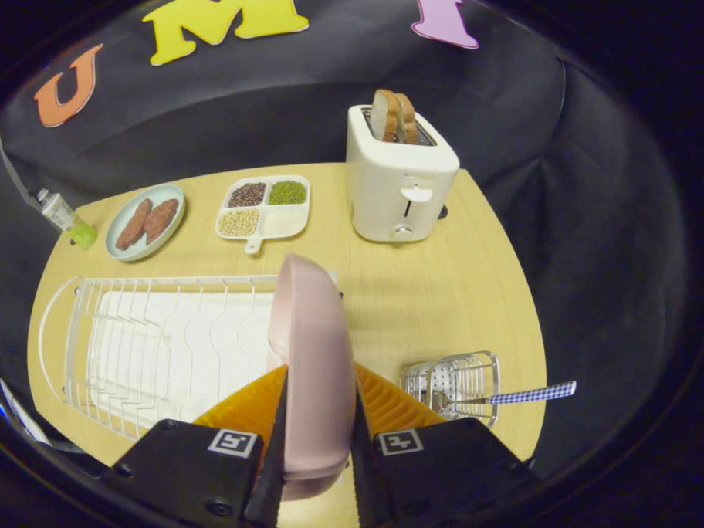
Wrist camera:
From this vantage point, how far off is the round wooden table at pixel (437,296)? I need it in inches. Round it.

About 14in

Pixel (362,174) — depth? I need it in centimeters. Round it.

About 30cm

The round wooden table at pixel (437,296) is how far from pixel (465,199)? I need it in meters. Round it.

About 0.28m

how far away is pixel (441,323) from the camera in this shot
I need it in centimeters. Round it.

About 33cm

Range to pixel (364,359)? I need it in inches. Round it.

About 12in

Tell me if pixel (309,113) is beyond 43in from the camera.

No

